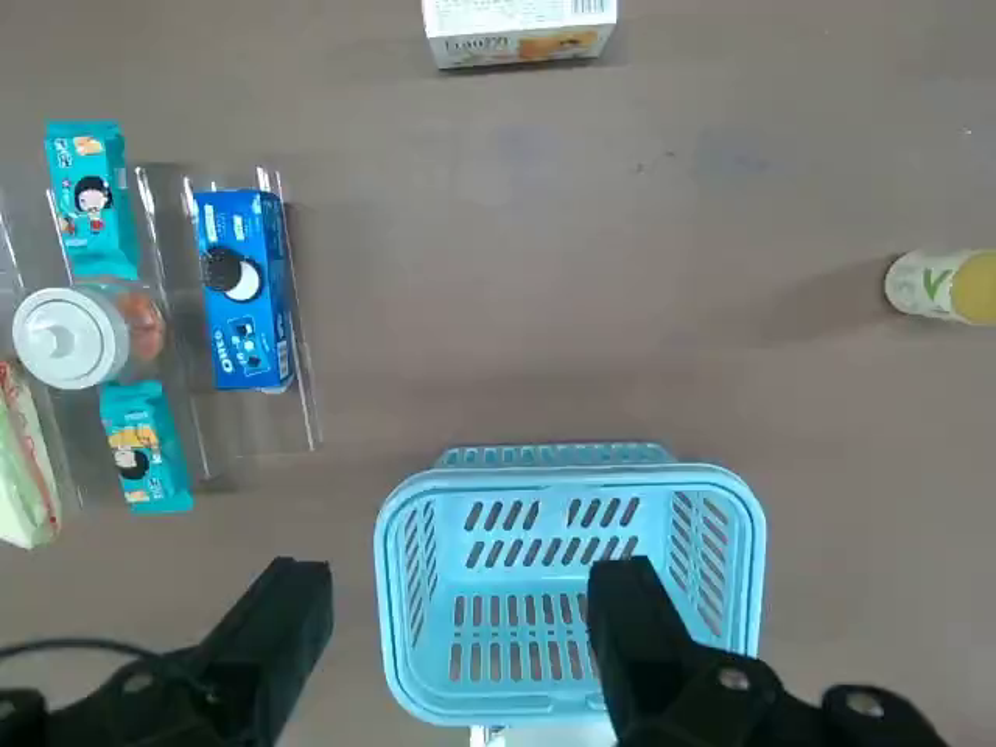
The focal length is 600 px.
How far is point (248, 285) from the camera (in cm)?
53.3
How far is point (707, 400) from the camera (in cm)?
65.0
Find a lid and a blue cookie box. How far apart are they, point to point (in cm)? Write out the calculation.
Lid: pixel (70, 333), depth: about 44.7 cm
Blue cookie box: pixel (240, 221), depth: about 52.1 cm
Gap in the image plane: about 14.0 cm
Depth gap = 52.1 - 44.7 = 7.4 cm
Distance = sqrt(gap in the image plane^2 + depth gap^2) = sqrt(14.0^2 + 7.4^2) = 15.8 cm
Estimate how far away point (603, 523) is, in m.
0.676
